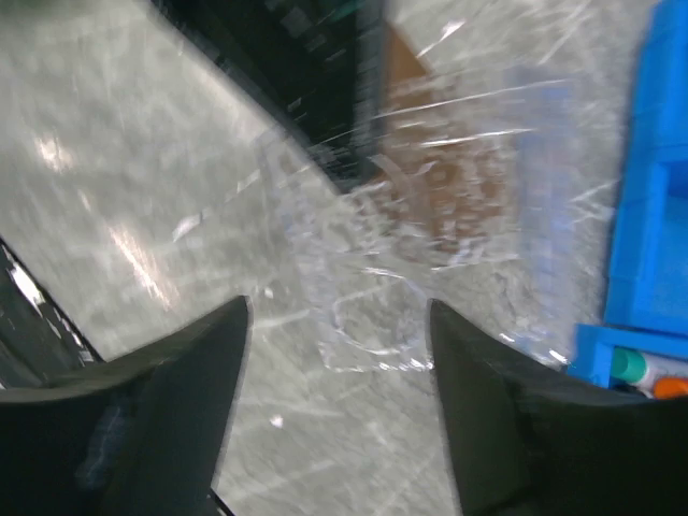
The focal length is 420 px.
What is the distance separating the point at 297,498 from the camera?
1.142ft

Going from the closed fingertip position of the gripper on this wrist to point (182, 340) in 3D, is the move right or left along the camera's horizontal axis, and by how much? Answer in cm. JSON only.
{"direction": "left", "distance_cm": 3.5}

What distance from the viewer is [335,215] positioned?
0.368 metres

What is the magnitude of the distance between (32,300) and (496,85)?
0.439m

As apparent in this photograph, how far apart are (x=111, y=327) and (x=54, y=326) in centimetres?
4.2

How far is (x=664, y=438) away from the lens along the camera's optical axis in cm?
4.0

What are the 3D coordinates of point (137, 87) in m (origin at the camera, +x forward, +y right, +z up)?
(0.351, -0.180, 0.141)

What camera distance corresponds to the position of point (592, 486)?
52 mm

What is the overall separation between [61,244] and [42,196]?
4.2 cm

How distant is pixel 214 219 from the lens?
0.353 meters

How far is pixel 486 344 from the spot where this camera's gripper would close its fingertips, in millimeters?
62

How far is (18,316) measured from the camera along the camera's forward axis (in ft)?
1.070

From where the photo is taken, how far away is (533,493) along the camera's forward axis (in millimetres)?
66

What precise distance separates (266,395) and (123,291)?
0.470ft

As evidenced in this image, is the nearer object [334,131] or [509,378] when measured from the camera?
[509,378]

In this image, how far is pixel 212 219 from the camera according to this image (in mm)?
353

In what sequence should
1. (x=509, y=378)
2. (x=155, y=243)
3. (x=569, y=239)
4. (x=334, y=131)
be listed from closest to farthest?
(x=509, y=378) → (x=334, y=131) → (x=155, y=243) → (x=569, y=239)

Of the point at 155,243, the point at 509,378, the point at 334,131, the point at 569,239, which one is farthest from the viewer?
the point at 569,239

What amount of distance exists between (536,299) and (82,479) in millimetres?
389

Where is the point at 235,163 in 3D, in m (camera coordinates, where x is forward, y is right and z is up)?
(0.359, -0.098, 0.078)

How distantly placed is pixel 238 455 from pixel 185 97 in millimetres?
302

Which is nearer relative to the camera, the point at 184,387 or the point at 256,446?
the point at 184,387

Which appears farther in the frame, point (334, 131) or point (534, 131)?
point (534, 131)

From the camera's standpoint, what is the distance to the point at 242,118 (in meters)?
0.362

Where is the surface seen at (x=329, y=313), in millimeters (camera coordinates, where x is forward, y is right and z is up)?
(362, -19, -49)

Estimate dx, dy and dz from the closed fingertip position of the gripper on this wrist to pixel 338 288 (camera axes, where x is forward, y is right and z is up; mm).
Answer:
(215, -6, -10)

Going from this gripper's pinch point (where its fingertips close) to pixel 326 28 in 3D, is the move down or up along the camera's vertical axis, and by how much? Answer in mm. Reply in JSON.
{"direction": "up", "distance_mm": 78}
